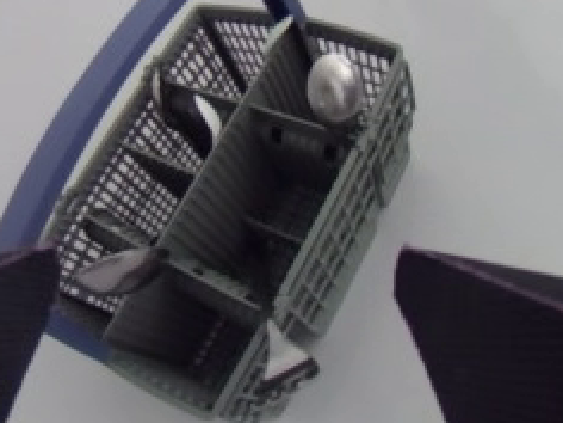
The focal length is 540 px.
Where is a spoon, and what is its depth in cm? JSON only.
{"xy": [328, 80], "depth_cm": 25.9}
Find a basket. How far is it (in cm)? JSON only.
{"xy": [251, 192], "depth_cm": 34.3}
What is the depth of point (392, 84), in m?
0.28
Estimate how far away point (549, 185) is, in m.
0.33
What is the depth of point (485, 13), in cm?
41.5
